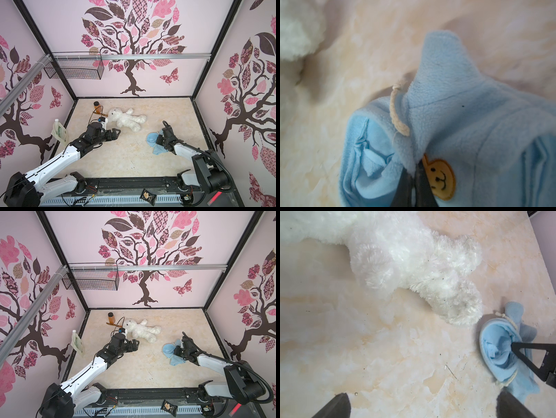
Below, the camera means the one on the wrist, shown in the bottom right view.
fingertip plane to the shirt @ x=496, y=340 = 225 mm.
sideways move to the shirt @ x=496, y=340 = 161 mm to the right.
